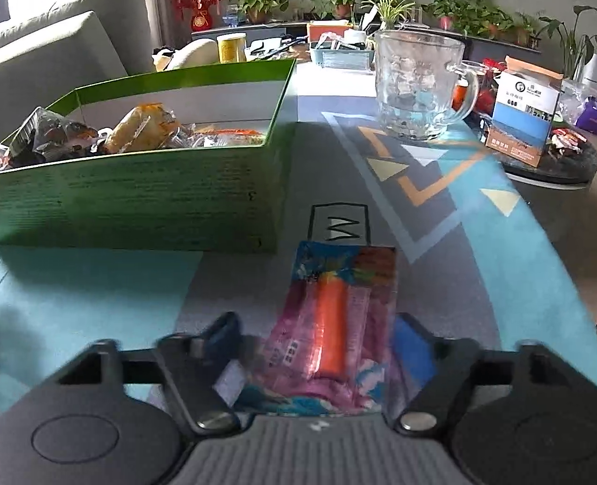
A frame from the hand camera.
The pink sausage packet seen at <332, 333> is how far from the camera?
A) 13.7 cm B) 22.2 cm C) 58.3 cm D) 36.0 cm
A
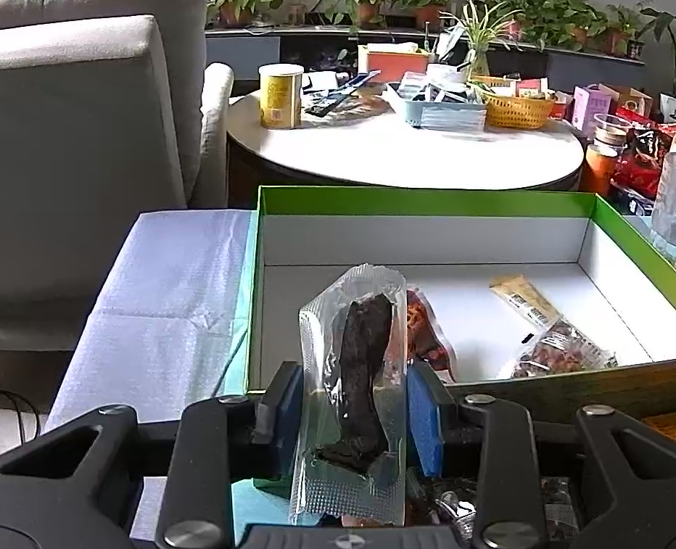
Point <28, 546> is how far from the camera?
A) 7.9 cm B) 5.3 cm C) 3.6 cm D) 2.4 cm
B
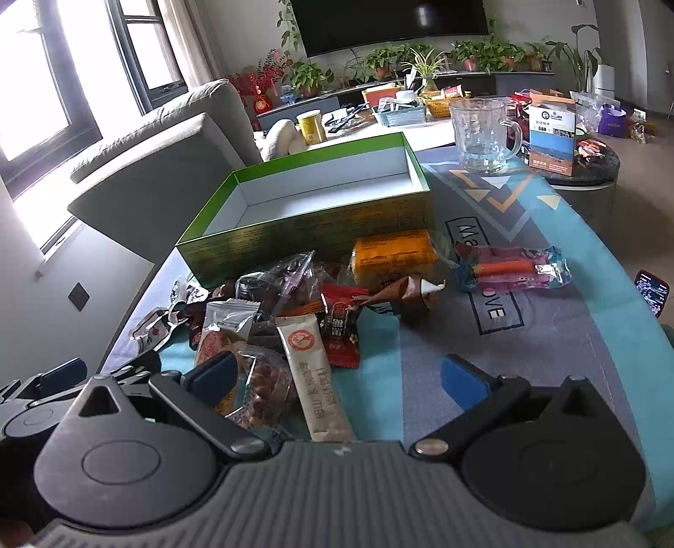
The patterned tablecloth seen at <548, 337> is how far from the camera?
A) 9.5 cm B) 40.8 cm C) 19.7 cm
C
